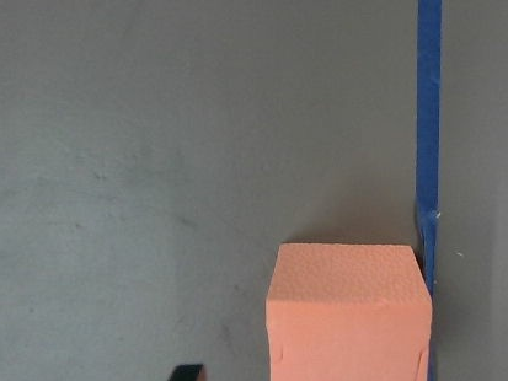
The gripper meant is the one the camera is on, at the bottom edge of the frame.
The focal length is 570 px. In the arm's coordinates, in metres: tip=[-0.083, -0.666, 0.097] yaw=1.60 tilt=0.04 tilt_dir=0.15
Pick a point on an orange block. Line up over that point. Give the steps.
Orange block: at (347, 305)
Spot straight below the gripper: (369, 317)
Error right in the picture: about -0.007 m
Error up in the picture: about 0.005 m
Picture right, in the arm's axes = (cos(yaw), sin(yaw)) = (cos(1.60), sin(1.60)) = (-0.029, 1.000)
Picture up, in the arm's axes = (-sin(yaw), cos(yaw)) = (-1.000, -0.029)
Move = error right * picture right + error up * picture up = -0.007 * (-0.029, 1.000) + 0.005 * (-1.000, -0.029) = (-0.005, -0.007) m
Target = tip + move = (-0.083, -0.666) + (-0.005, -0.007) = (-0.088, -0.673) m
Distance to move = sqrt((-0.005)^2 + (-0.007)^2) = 0.009 m
Already lined up (within 0.02 m)? 0.009 < 0.02, so yes
